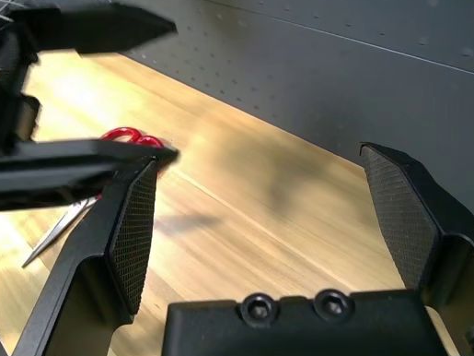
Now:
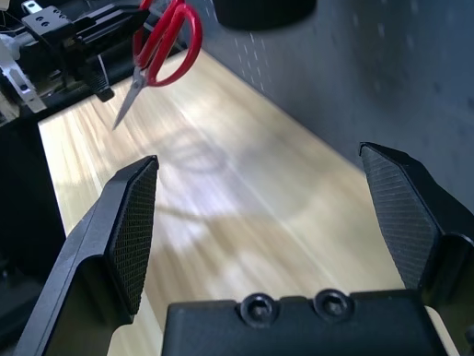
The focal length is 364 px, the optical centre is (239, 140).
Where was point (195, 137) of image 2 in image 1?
[69, 110]
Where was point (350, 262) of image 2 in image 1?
[227, 176]
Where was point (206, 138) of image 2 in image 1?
[81, 108]
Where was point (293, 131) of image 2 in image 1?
[164, 84]
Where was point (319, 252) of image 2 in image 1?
[200, 176]
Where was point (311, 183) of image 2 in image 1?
[186, 124]
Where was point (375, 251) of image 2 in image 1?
[246, 162]
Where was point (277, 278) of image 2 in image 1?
[165, 206]
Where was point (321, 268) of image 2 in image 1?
[203, 188]
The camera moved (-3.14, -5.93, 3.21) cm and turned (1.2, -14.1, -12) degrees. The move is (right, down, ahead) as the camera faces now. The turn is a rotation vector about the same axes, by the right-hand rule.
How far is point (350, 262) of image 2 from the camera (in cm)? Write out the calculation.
Same point in image 1: (227, 176)
Lens distortion: small
Without the rotation = (227, 176) rotated by (-1.2, 14.1, 12) degrees = (309, 191)
Parallax in y = 191 - 262 = -71 px
Pixels from centre = 191 - 140 = 51 px
Depth = (focal length × move down - pixels from centre × move ahead) / parallax = (364 × (-5.93) - 51 × 3.21) / (-71) = (-2158.52 - 163.71) / (-71) = -2322.23 / (-71) = 32.7 cm
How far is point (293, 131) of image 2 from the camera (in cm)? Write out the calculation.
Same point in image 1: (164, 84)
Lens distortion: small
Without the rotation = (164, 84) rotated by (-1.2, 14.1, 12) degrees = (266, 88)
Parallax in y = 88 - 131 = -43 px
Pixels from centre = 88 - 140 = -52 px
Depth = (focal length × move down - pixels from centre × move ahead) / parallax = (364 × (-5.93) - (-52) × 3.21) / (-43) = (-2158.52 - (-166.92)) / (-43) = -1991.6 / (-43) = 46.3 cm
